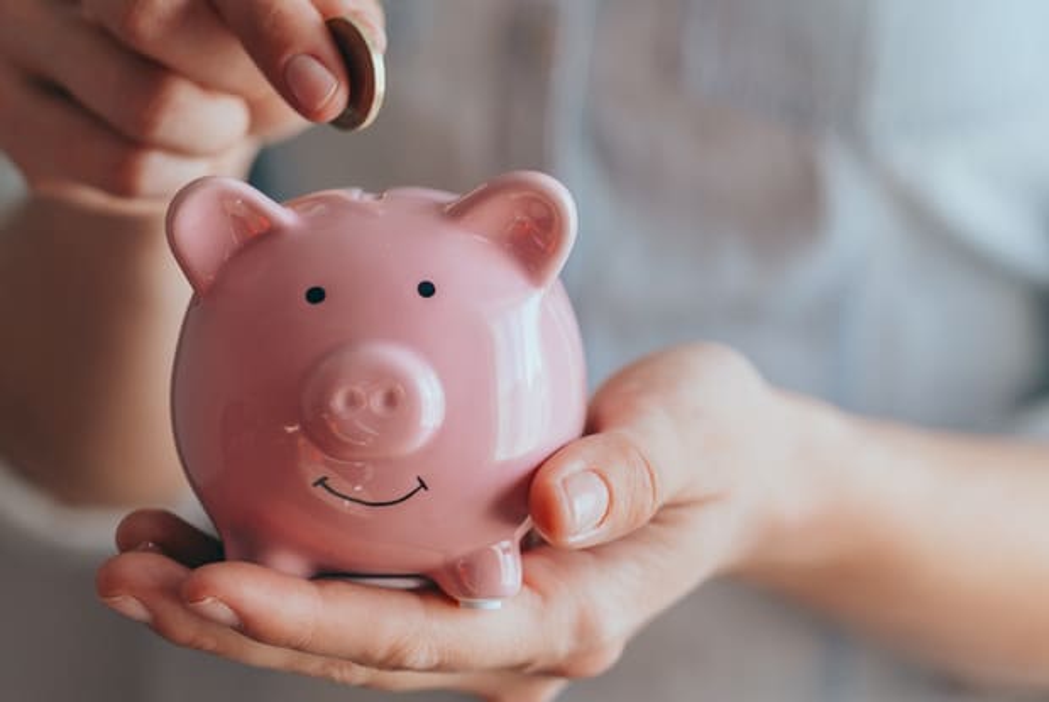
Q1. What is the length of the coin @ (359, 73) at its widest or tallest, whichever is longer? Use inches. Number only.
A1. 0.9

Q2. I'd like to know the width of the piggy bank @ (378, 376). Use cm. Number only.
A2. 9.5

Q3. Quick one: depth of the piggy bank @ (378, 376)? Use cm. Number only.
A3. 41.7

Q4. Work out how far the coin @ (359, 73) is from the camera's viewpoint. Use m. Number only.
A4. 0.435

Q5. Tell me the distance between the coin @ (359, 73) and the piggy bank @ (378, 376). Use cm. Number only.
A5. 6.7

